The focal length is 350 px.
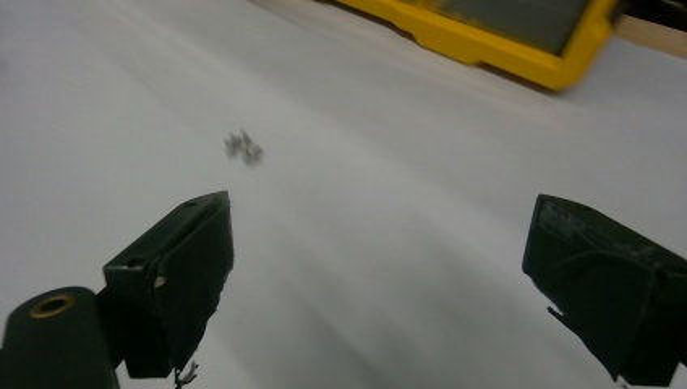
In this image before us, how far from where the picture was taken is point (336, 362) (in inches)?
6.45

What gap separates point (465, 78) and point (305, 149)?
149mm

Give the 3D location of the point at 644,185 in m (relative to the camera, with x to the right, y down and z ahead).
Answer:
(0.189, -0.005, 0.220)

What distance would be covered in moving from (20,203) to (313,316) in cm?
19.9

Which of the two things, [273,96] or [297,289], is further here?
[273,96]

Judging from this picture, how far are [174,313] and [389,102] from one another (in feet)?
0.772

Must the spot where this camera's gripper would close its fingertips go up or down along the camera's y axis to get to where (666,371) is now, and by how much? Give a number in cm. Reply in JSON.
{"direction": "down", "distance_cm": 2.5}

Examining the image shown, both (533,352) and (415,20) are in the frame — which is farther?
(415,20)

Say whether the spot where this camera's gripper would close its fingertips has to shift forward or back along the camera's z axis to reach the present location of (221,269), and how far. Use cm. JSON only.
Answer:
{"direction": "back", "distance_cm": 2.7}

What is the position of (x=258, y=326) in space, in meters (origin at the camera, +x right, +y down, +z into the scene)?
(-0.042, 0.065, 0.173)

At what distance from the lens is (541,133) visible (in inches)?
9.82

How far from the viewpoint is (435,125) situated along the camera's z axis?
25.6 centimetres

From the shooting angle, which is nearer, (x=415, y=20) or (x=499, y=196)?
(x=499, y=196)

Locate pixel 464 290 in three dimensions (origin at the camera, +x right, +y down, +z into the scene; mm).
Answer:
(63, 50, 182)

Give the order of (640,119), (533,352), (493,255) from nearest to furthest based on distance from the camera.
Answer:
(533,352) → (493,255) → (640,119)

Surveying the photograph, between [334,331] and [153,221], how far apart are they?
12.6 cm

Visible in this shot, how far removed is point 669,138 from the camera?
0.801 feet

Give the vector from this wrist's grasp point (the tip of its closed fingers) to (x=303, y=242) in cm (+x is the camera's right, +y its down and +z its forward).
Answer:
(-3.1, 2.1, 8.8)

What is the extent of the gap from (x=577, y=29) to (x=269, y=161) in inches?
8.99

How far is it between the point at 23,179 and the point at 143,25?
0.200 meters

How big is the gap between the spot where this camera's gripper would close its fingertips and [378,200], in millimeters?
105

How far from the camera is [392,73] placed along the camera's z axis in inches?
11.59

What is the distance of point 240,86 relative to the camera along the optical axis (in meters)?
0.287

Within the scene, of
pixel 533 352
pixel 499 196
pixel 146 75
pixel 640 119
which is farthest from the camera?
pixel 146 75

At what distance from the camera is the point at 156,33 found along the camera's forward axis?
340mm

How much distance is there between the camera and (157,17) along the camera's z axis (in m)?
0.359

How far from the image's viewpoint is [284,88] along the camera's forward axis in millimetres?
285
